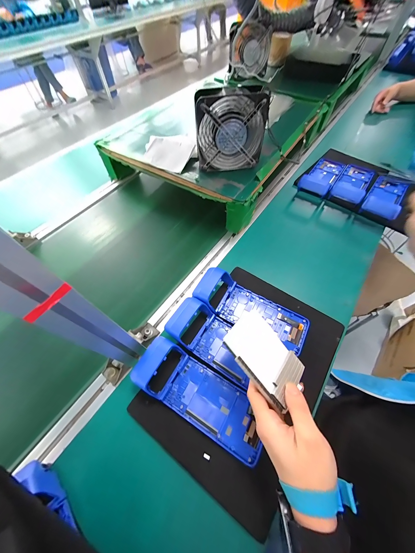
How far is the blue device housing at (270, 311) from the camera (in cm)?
39.9
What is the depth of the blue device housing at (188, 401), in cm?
32.9
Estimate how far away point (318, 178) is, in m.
0.589
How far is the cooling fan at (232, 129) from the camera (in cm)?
46.7
